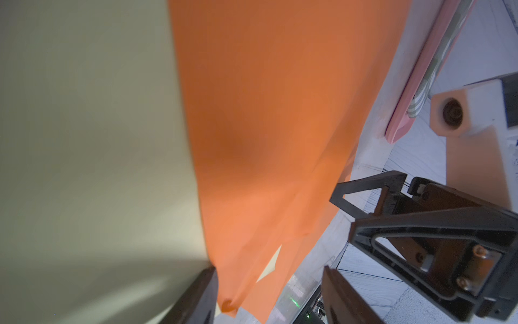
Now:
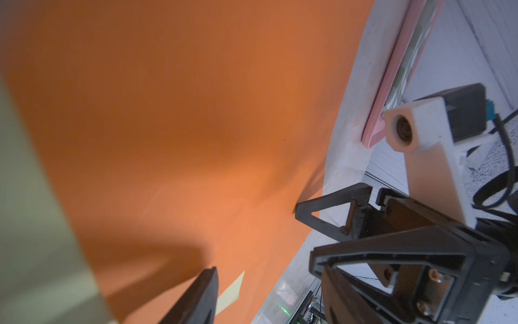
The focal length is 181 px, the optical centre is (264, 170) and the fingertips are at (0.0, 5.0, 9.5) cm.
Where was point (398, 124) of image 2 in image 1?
[446, 108]
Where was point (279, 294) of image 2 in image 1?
[291, 288]
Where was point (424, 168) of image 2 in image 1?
[469, 154]
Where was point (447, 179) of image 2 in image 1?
[496, 165]
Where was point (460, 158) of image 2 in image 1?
[509, 146]
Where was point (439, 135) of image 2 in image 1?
[492, 119]
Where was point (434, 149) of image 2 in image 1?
[484, 133]
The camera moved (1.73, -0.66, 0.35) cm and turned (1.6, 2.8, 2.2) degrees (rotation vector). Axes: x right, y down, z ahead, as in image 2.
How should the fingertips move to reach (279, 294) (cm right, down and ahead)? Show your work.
In image 1: (291, 288)
Lens distortion: small
Without the rotation = (291, 288) rotated by (-1.6, -2.8, -2.2) degrees = (287, 294)
Parallax in x = 287 − 279 = 8 px, too small to triangulate
Estimated depth ≈ 26.9 cm
Right of the camera ≈ 2.1 cm
Down from the camera ≈ 17.2 cm
Offset = (right, down, depth) − fingertips = (2.1, 17.2, 26.9) − (0.0, 5.0, 9.5) = (2.1, 12.2, 17.4) cm
If I closed now, would that point be between the fingertips? no
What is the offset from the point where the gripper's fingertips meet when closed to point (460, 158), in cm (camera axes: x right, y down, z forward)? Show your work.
In image 1: (509, 146)
Lens distortion: small
Without the rotation = (509, 146) rotated by (-1.6, -2.8, -2.2) degrees = (484, 144)
Parallax in x = 484 − 460 = 24 px
Pixels from centre = 484 − 264 = 220 px
Depth = (focal length × move right − pixels from centre × move ahead) ÷ parallax = (181 × 1.73 − 220 × 0.35) ÷ 24 = (313.13 − 77) ÷ 24 = 236.13 ÷ 24 = 9.8 cm
Right of the camera = (x − centre x) × depth ÷ focal length = (460 − 264) × 9.8 ÷ 181 = 10.6 cm
Down from the camera = (y − centre y) × depth ÷ focal length = (158 − 170) × 9.8 ÷ 181 = -0.6 cm
Offset = (right, down, depth) − fingertips = (10.6, -0.6, 9.8) − (0.0, 5.0, 9.5) = (10.6, -5.6, 0.3) cm
If I closed now, would that point be between the fingertips? no
